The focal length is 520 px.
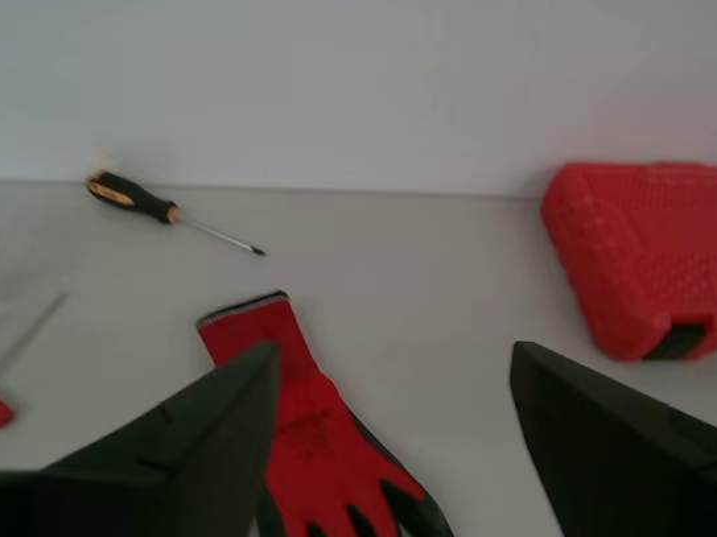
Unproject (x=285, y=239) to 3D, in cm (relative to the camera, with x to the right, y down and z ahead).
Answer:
(-7.1, -2.8, 50.0)

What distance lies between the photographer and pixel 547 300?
1.574ft

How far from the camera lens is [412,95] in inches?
18.45

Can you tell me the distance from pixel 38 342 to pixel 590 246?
0.47 metres

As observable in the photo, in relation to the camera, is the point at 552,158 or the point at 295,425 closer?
the point at 295,425

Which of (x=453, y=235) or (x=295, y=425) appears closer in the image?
(x=295, y=425)

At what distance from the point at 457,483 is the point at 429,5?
0.36m

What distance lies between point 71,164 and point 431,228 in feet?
1.20

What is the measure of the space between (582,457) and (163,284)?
423 mm

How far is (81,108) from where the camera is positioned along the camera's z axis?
46.0 centimetres

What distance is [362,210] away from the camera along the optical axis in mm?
539

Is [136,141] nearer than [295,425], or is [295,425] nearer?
[295,425]

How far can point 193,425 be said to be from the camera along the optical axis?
0.07 m

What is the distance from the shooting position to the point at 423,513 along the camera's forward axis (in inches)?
12.58

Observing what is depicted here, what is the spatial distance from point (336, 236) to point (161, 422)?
17.52 inches

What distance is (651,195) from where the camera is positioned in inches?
19.35

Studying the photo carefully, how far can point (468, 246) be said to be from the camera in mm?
519

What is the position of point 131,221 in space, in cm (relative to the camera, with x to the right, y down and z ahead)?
(-22.1, -4.6, 49.7)

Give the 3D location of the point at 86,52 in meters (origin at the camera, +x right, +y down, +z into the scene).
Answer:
(-0.225, -0.179, 0.420)

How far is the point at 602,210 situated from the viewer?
46.8 centimetres

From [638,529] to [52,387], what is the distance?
407 mm
